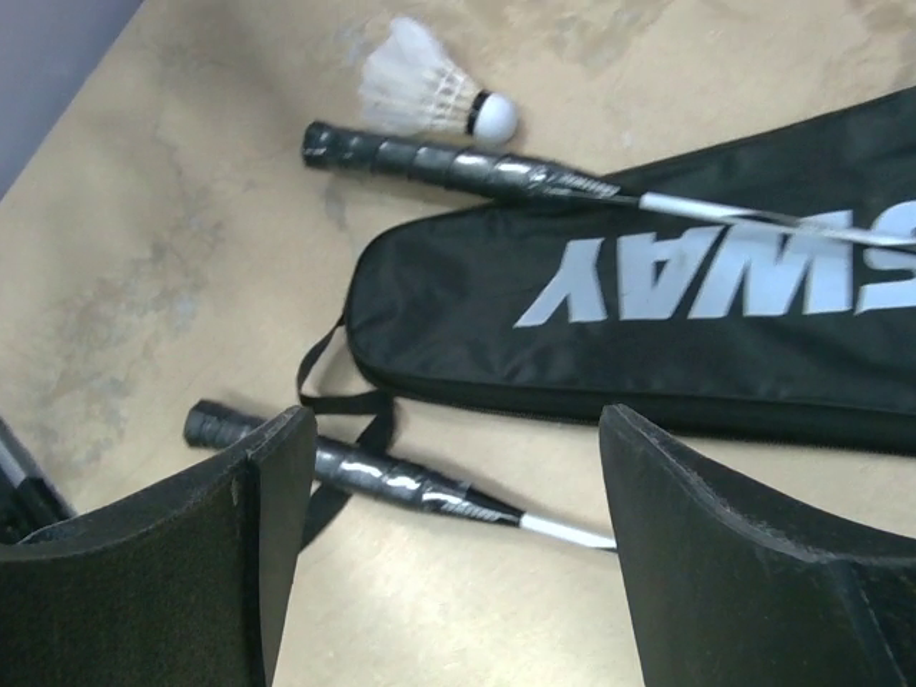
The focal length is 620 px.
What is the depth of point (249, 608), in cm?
10.3
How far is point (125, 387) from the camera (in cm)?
41.0
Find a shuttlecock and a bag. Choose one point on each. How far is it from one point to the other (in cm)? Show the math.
Shuttlecock: pixel (420, 96), depth ≈ 33.8 cm
Bag: pixel (538, 311), depth ≈ 31.6 cm
Offset across the image ≈ 13.4 cm
Depth offset = 33.8 − 31.6 = 2.2 cm
Total distance = √(offset across the image² + depth offset²) = √(13.4² + 2.2²) = 13.6 cm
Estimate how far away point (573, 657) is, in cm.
28.3
